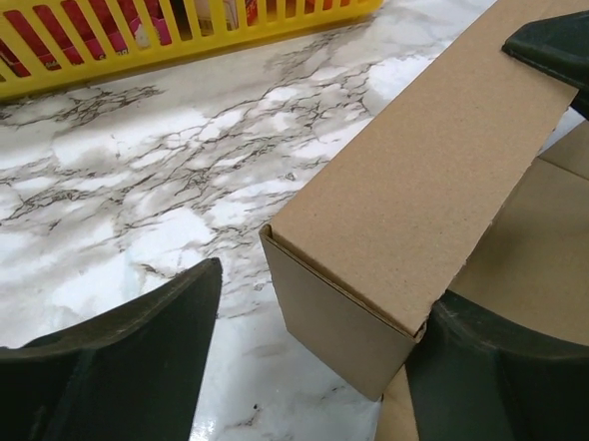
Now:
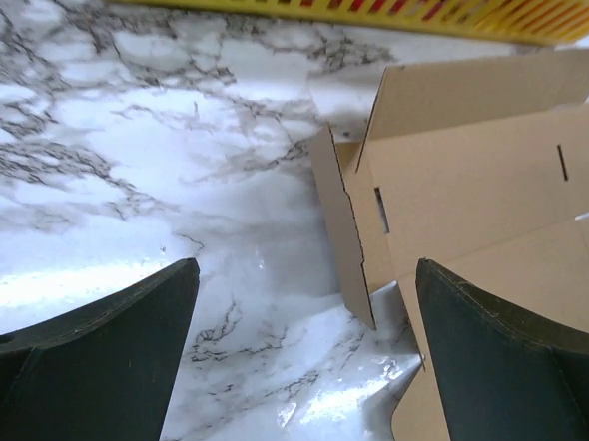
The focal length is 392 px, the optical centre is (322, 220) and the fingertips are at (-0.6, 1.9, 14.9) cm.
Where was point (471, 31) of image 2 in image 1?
[251, 35]
